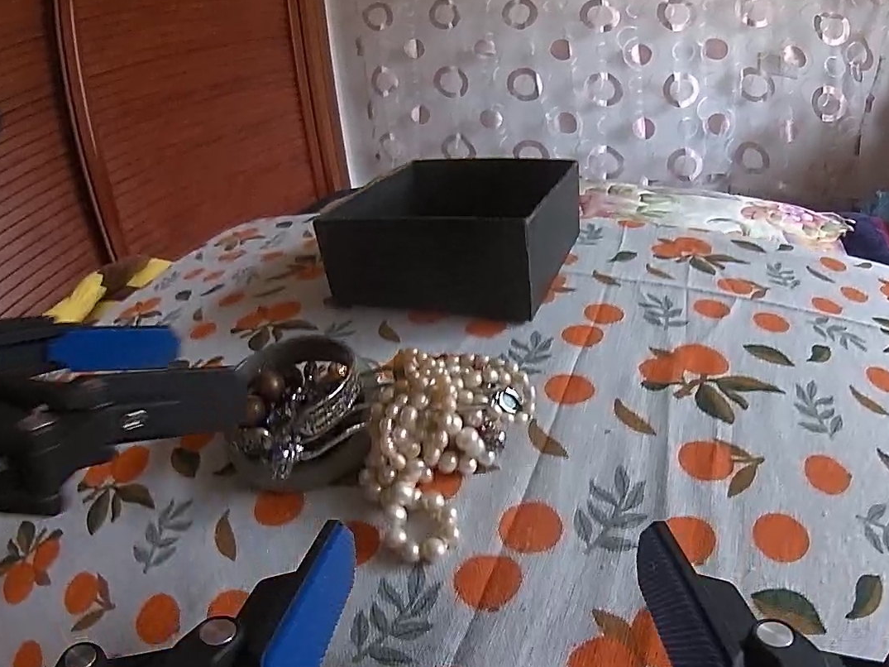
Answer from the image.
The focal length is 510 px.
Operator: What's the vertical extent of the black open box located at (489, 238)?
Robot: It's 57mm tall.
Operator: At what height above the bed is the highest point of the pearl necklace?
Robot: Its top is 34mm up.
